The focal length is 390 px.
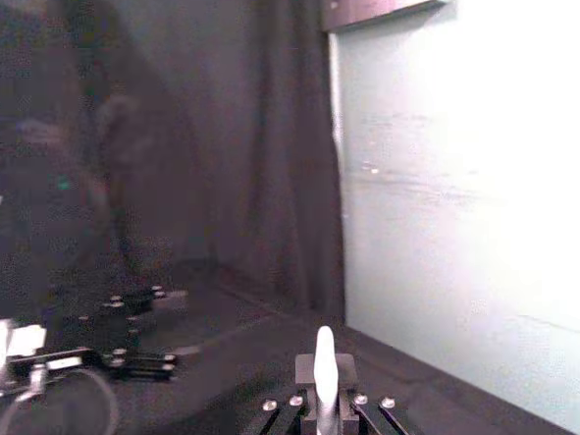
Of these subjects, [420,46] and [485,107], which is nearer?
[485,107]

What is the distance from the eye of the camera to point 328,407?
0.141 meters

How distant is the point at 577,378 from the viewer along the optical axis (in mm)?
610

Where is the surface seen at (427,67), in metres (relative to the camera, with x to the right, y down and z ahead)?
(0.249, -0.272, 0.695)

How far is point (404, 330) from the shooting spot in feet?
2.812

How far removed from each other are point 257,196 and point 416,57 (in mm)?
429

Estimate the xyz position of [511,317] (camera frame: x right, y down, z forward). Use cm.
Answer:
(39.3, 17.8, 67.0)

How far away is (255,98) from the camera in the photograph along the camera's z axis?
82.2 centimetres

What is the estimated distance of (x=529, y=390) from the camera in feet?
2.206

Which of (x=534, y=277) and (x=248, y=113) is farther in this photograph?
(x=248, y=113)

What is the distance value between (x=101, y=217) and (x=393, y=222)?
591 millimetres

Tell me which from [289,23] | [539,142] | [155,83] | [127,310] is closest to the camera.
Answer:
[127,310]

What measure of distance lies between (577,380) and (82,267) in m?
0.901

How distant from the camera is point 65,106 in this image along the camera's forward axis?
67.9cm

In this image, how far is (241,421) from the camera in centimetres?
39.8

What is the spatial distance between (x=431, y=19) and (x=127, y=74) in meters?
0.555

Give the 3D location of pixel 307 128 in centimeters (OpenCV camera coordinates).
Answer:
(3.9, -19.6, 85.3)

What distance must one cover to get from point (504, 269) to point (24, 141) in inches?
33.76

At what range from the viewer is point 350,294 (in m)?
0.961

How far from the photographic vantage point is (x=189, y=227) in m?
0.851

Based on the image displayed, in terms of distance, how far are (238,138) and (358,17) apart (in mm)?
338

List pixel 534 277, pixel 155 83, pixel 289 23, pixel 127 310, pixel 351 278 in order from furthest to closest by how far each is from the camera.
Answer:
pixel 351 278 → pixel 289 23 → pixel 155 83 → pixel 534 277 → pixel 127 310

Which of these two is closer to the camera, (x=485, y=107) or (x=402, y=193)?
(x=485, y=107)
